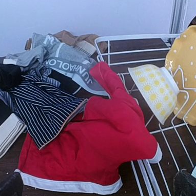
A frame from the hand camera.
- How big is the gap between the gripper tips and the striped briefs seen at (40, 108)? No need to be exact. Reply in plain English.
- The gap is 27 cm.
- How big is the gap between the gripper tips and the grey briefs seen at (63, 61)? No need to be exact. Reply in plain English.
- The gap is 37 cm.
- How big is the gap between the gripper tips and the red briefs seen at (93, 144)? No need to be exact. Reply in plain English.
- The gap is 12 cm.
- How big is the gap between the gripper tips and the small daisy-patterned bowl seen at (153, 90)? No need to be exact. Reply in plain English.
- The gap is 19 cm.
